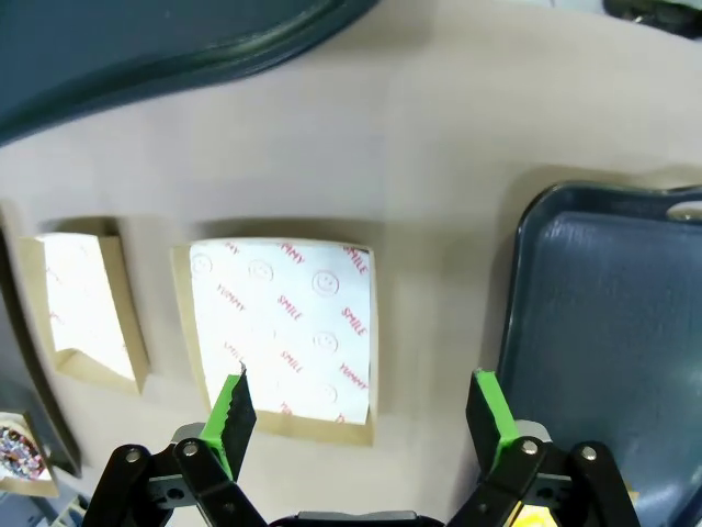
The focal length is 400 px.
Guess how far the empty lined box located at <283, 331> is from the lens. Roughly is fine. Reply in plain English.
Estimated at 0.27 metres.

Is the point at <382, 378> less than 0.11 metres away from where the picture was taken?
No

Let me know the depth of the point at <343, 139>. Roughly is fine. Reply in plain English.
I'd say 0.22 metres.

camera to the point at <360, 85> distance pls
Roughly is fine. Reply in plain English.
Roughly 0.21 metres from the viewpoint.

